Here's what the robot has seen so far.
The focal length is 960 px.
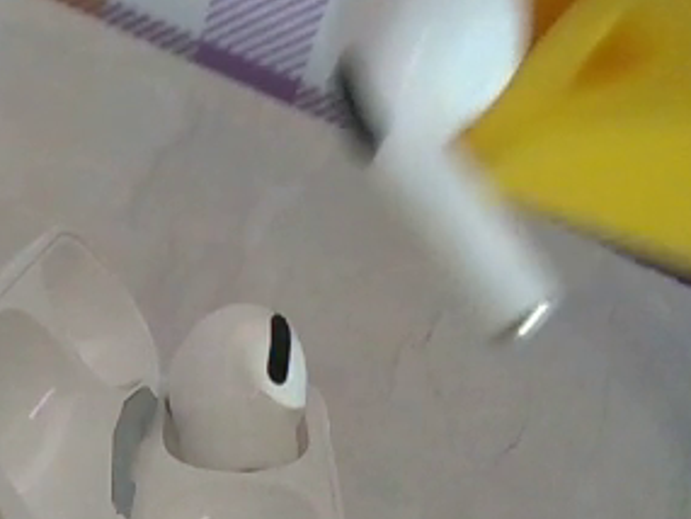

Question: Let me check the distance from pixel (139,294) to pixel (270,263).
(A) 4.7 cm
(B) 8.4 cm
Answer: B

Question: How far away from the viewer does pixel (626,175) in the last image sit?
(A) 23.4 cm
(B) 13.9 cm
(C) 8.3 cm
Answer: C

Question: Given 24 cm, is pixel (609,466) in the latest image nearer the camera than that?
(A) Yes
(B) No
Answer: B

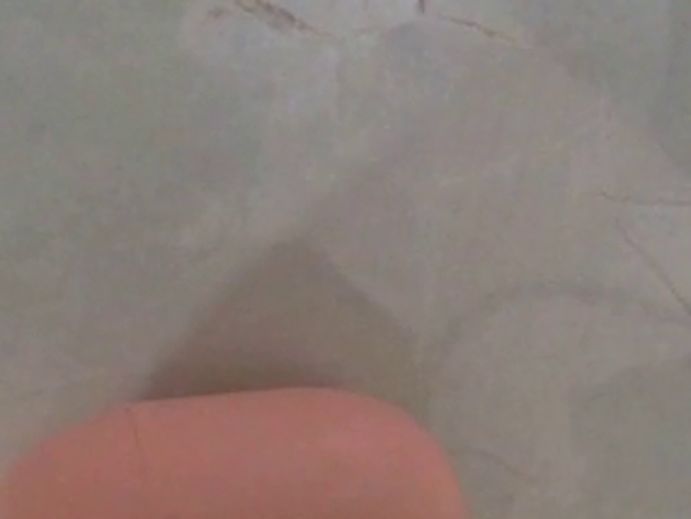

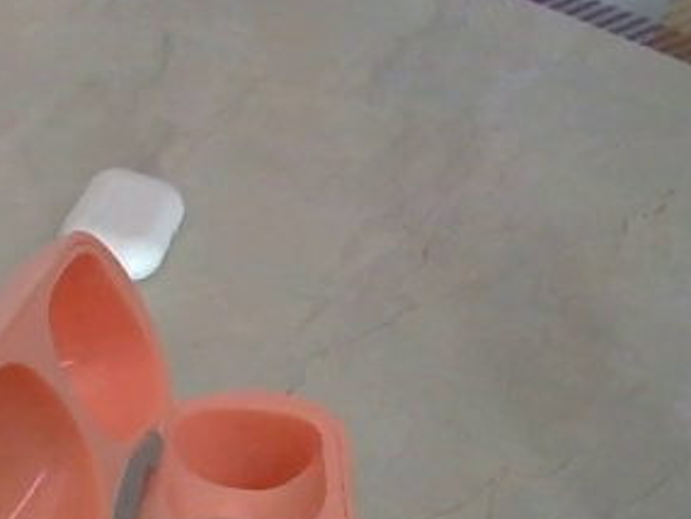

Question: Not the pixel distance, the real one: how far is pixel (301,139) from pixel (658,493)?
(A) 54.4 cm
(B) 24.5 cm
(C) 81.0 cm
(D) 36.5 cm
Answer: B

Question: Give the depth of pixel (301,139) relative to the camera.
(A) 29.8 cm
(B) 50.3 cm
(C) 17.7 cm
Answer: B

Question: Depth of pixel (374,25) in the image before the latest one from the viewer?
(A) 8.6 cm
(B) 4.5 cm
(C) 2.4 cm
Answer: A

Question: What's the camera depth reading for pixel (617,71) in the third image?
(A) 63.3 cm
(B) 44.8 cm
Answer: A

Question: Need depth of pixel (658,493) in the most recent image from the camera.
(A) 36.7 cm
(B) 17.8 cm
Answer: A

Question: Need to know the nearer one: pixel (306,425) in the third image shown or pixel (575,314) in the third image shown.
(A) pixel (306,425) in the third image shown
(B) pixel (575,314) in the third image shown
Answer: A

